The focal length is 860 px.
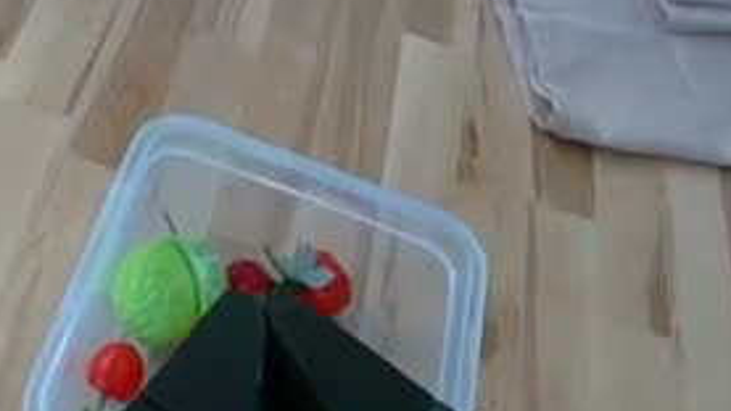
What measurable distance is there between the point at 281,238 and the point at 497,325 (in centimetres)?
12.3

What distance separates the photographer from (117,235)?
16.23 inches

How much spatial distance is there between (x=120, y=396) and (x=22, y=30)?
22.2 centimetres

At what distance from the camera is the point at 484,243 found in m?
0.499

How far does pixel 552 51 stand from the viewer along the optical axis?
0.602 m

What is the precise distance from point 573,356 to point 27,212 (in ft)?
0.963

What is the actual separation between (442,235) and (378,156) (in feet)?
0.256

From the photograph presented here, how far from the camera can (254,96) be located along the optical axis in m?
0.494

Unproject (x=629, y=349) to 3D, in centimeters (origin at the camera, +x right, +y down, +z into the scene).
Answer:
(13.8, 7.7, 49.7)

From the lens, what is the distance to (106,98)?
0.453 m

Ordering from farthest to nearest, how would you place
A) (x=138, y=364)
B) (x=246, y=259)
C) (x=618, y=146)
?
(x=618, y=146)
(x=246, y=259)
(x=138, y=364)

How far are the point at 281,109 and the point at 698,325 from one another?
0.265 metres

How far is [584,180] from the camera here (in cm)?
55.5

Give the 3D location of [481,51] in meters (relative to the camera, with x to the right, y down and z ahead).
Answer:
(0.073, -0.102, 0.585)

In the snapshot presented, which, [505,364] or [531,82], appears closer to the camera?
[505,364]

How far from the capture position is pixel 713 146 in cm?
60.5

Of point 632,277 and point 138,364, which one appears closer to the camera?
point 138,364

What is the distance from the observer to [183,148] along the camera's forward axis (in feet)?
1.491

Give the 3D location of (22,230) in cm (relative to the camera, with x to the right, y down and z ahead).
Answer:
(-16.6, 1.2, 39.4)

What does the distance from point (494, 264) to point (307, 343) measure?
1.354 ft

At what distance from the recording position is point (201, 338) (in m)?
0.087

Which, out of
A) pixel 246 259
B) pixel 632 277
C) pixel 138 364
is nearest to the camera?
pixel 138 364
